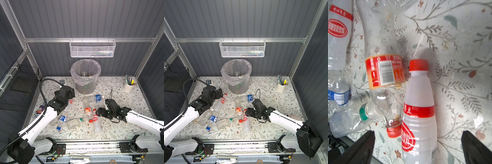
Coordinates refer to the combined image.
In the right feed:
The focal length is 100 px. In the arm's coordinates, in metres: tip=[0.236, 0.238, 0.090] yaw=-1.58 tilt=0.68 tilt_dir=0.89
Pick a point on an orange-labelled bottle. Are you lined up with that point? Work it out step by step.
Orange-labelled bottle: at (385, 72)
Where the gripper would land if it went straight down: (443, 109)
Error right in the image ≈ -0.073 m
Error up in the image ≈ 0.056 m
Image right, in the arm's axes = (cos(yaw), sin(yaw)) = (cos(-1.58), sin(-1.58)) = (-0.009, -1.000)
Image up, in the arm's axes = (-sin(yaw), cos(yaw)) = (1.000, -0.009)
Move = error right × image right + error up × image up = -0.073 × (-0.009, -1.000) + 0.056 × (1.000, -0.009) = (0.057, 0.072) m
New position = tip + move = (0.236, 0.238) + (0.057, 0.072) = (0.293, 0.310) m
Distance to move = √(0.057² + 0.072²) = 0.092 m
Lined up (within 0.02 m)? 0.092 ≥ 0.02, so no
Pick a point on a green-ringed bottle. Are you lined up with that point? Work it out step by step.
Green-ringed bottle: at (350, 120)
Where the gripper would land if it went straight down: (443, 109)
Error right in the image ≈ -0.192 m
Error up in the image ≈ -0.043 m
Image right, in the arm's axes = (cos(yaw), sin(yaw)) = (cos(-1.58), sin(-1.58)) = (-0.009, -1.000)
Image up, in the arm's axes = (-sin(yaw), cos(yaw)) = (1.000, -0.009)
Move = error right × image right + error up × image up = -0.192 × (-0.009, -1.000) + (-0.043) × (1.000, -0.009) = (-0.041, 0.192) m
New position = tip + move = (0.236, 0.238) + (-0.041, 0.192) = (0.195, 0.430) m
Distance to move = √((-0.041)² + 0.192²) = 0.196 m
Lined up (within 0.02 m)? 0.196 ≥ 0.02, so no
